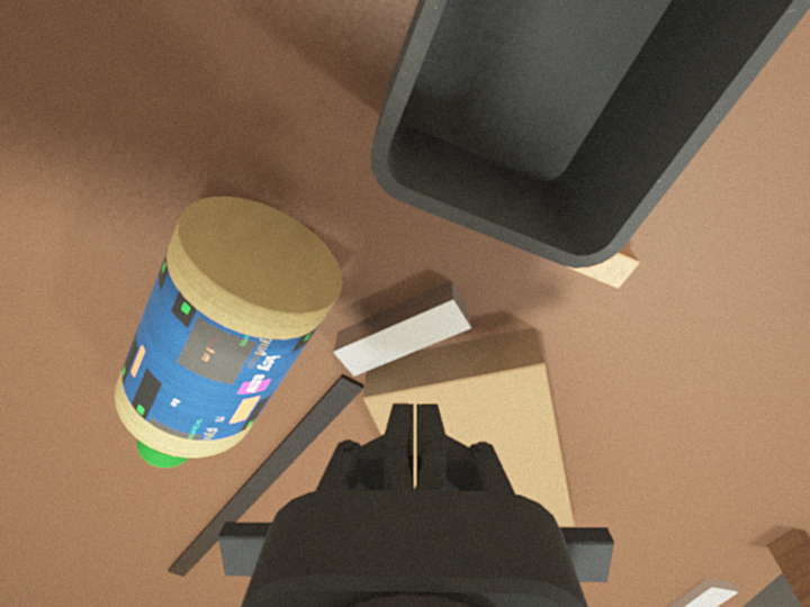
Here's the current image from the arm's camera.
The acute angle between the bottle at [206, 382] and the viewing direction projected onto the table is 30°.
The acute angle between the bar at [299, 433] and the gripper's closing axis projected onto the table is 54°.
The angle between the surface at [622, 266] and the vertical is 90°.
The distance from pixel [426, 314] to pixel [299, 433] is 5.3 inches.
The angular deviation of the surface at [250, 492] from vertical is 90°.
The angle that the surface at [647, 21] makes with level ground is 0°.
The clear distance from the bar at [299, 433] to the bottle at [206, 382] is 1.6 inches.
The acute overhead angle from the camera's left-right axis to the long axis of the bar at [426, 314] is 30°.
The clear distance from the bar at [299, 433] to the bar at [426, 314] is 0.7 inches.
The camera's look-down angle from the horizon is 54°.
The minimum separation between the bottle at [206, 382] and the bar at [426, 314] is 0.8 inches.
